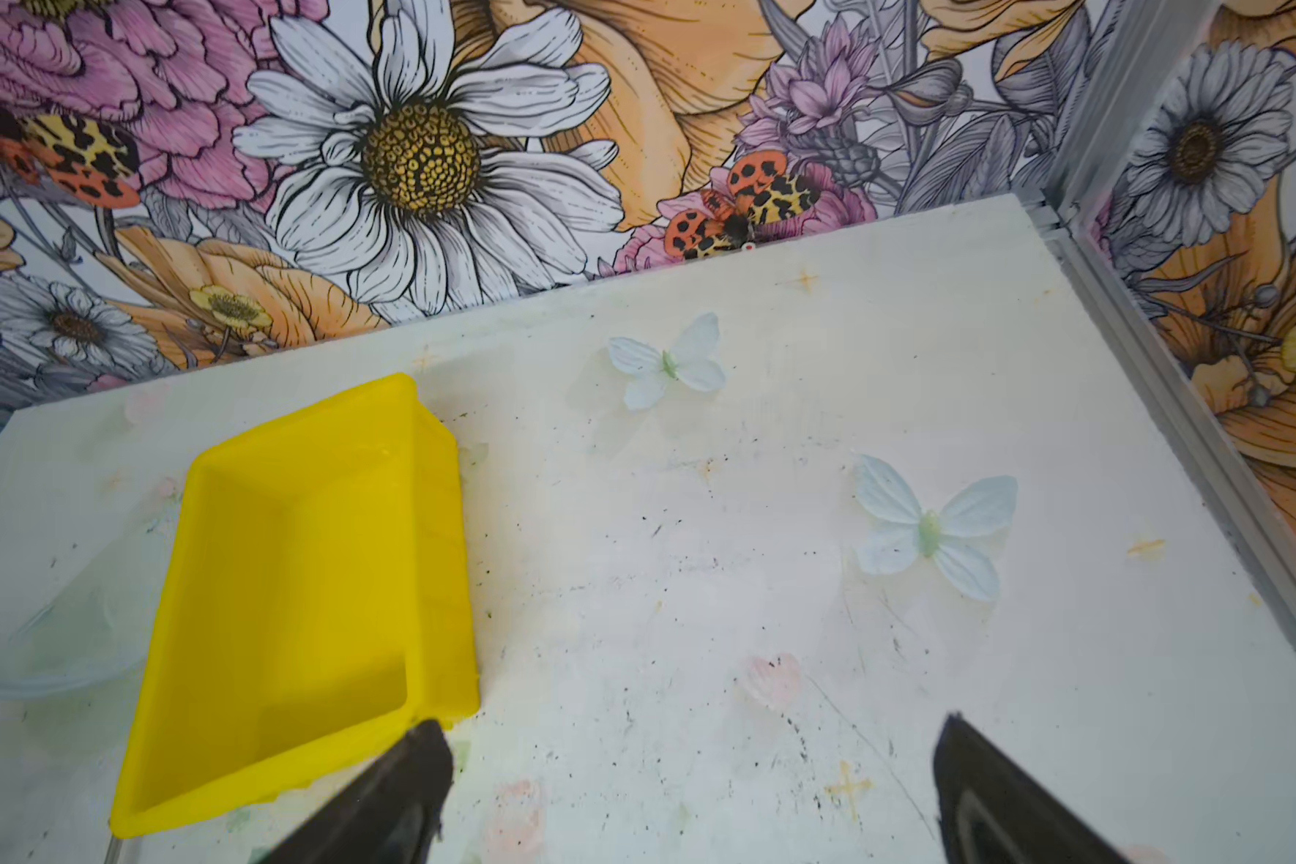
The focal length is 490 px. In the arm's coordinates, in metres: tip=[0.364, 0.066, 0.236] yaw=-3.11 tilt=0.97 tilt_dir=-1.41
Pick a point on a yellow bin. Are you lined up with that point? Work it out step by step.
Yellow bin: pixel (315, 620)
Where the gripper would land if lowered straight down: (758, 742)
Gap right in the image: about -0.326 m
Gap up in the image: about 0.079 m
Image right, in the arm's axes = (cos(yaw), sin(yaw)) = (cos(-3.11), sin(-3.11)) = (-1.000, -0.032)
Image up, in the arm's axes = (-sin(yaw), cos(yaw)) = (0.032, -1.000)
Move = gap right * image right + gap up * image up = -0.326 * (-1.000, -0.032) + 0.079 * (0.032, -1.000) = (0.329, -0.069) m
Target = tip + move = (0.364, 0.066) + (0.329, -0.069) = (0.693, -0.003) m
Length of the move = sqrt(0.329^2 + (-0.069)^2) = 0.336 m
Lined up (within 0.02 m)? 0.336 >= 0.02, so no
